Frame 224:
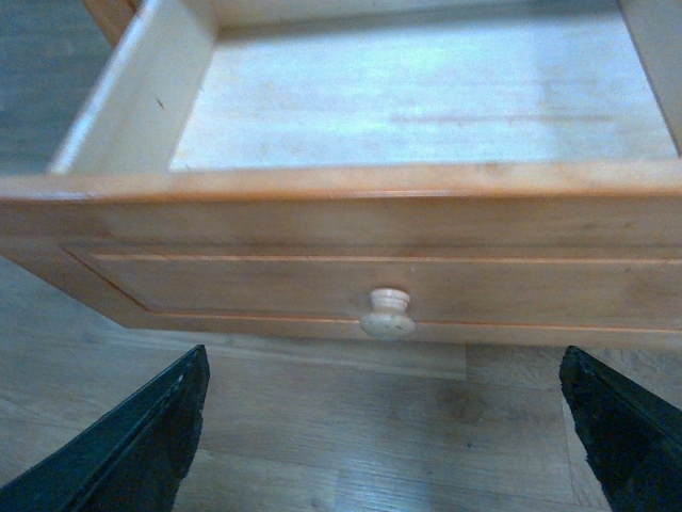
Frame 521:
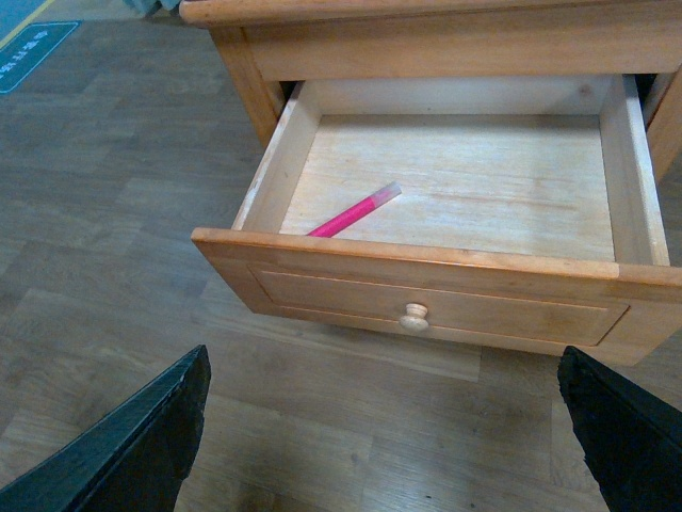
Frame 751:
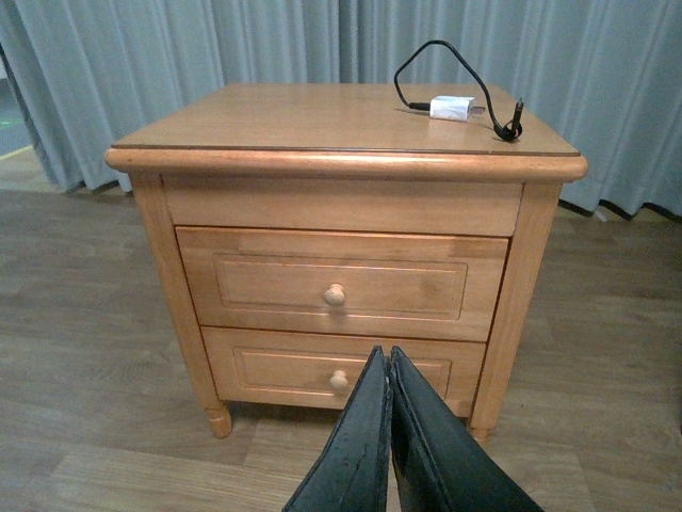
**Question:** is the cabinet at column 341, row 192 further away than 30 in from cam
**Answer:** no

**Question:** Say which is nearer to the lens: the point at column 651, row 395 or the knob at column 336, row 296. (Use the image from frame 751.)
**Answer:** knob at column 336, row 296

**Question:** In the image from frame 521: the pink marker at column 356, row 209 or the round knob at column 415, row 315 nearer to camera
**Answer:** round knob

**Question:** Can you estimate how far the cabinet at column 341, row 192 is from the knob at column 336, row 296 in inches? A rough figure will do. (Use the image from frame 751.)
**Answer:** 5

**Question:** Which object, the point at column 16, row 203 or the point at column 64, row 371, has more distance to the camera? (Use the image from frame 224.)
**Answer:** point at column 64, row 371

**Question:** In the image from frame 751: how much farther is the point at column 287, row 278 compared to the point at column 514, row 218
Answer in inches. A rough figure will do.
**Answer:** 3

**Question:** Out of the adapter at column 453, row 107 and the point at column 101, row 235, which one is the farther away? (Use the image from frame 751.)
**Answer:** point at column 101, row 235

